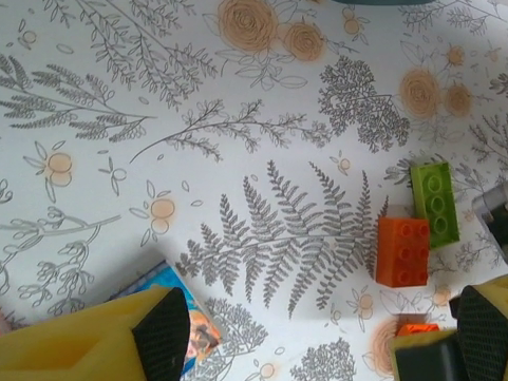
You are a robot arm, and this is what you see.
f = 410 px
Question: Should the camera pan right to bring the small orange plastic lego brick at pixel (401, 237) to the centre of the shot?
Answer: Yes

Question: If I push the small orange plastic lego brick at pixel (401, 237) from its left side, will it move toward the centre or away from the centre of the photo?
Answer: Away from the centre

